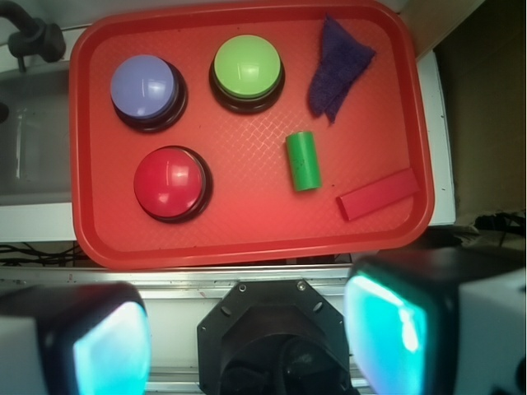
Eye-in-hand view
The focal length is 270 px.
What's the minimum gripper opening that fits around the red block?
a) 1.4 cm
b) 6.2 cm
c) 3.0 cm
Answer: c
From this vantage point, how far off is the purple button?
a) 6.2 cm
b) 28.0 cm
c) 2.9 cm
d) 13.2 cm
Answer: b
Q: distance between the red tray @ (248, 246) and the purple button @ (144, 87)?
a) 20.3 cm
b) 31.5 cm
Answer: a
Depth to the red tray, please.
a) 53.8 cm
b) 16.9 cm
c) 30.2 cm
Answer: c
